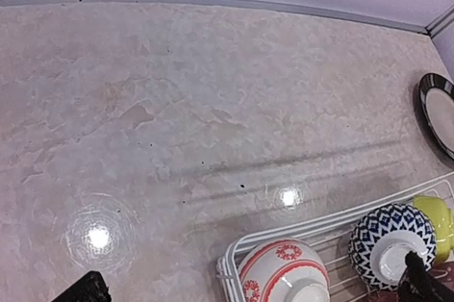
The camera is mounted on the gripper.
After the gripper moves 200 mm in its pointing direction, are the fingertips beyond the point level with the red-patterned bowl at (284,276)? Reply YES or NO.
YES
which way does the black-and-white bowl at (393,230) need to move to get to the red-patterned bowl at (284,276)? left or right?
left
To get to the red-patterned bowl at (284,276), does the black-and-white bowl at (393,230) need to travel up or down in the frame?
down
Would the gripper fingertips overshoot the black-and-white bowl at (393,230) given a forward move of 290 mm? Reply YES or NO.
YES
